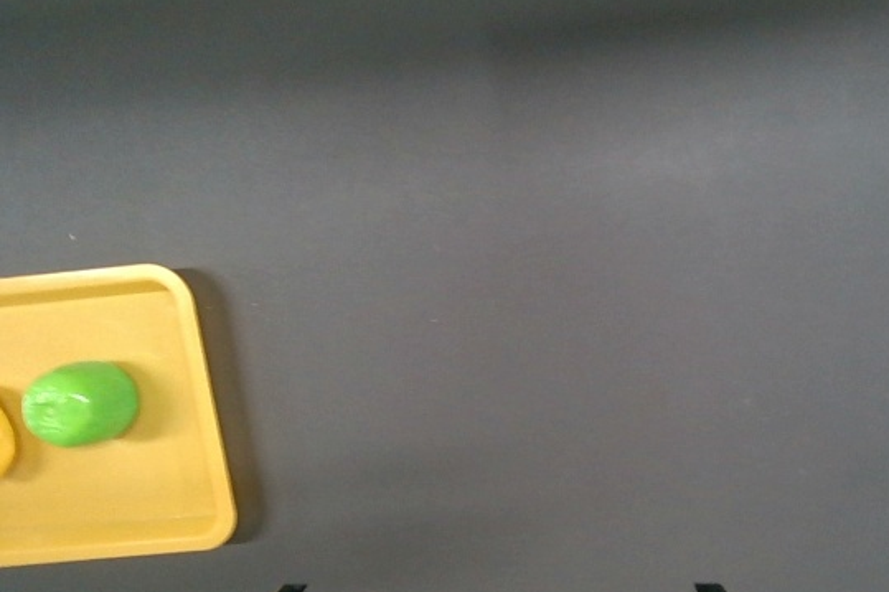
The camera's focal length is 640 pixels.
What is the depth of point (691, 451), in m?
0.593
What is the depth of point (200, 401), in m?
0.567
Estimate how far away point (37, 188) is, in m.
0.560
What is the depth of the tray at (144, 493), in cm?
59.1
